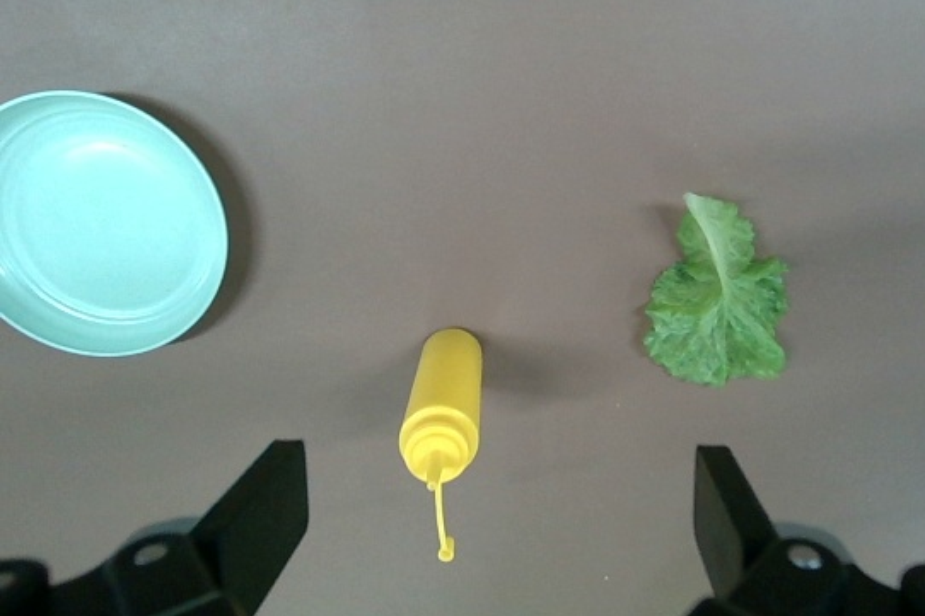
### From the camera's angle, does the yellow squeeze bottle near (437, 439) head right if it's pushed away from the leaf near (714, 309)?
No.

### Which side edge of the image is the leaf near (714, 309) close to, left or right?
Right.

